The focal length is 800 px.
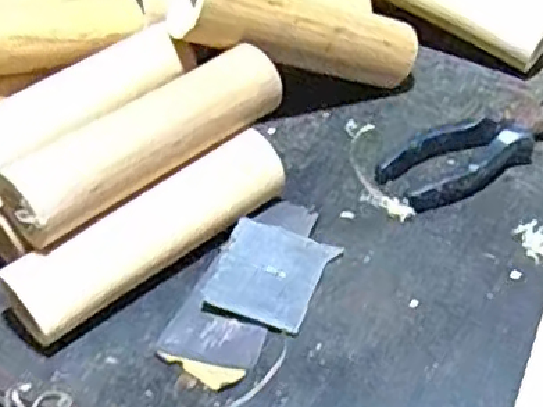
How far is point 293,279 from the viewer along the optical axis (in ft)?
1.571

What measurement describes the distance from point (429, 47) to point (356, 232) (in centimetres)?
21.4

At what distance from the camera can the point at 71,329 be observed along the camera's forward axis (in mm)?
463

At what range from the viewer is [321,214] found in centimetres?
52.3

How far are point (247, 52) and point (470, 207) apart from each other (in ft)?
0.577

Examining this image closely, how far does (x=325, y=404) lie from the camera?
0.419 m

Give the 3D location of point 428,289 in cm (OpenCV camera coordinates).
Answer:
(9.3, 5.1, 46.9)

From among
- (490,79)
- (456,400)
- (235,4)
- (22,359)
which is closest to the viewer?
(456,400)

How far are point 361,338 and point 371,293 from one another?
0.034 meters

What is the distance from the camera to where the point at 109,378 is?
1.464 feet

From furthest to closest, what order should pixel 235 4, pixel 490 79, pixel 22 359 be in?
pixel 490 79 → pixel 235 4 → pixel 22 359

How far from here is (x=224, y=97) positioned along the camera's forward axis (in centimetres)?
49.4

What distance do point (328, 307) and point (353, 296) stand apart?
1.7 cm

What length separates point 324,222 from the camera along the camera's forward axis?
517mm

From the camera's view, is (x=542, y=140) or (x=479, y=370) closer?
(x=479, y=370)

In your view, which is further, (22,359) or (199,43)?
(199,43)

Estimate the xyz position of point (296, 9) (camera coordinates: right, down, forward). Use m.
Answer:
(0.017, -0.130, 0.535)

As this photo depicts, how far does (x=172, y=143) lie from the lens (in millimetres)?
480

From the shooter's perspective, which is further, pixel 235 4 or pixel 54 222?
pixel 235 4

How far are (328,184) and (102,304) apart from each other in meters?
0.175

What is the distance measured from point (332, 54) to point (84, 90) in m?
0.172

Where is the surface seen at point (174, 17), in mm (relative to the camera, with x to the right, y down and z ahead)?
(-65, -124, 539)

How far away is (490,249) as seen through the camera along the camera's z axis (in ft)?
1.604
